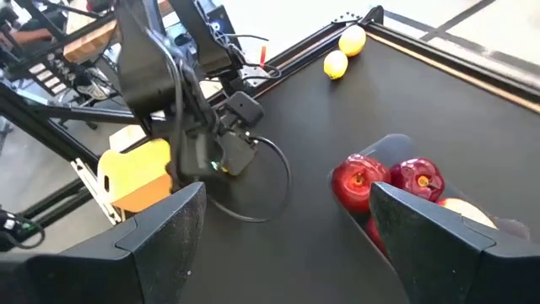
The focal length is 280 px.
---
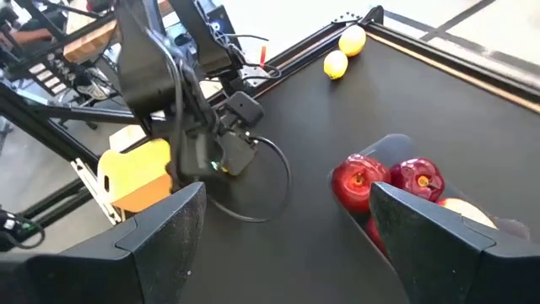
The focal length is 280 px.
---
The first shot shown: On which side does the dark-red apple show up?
right
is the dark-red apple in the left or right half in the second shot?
right
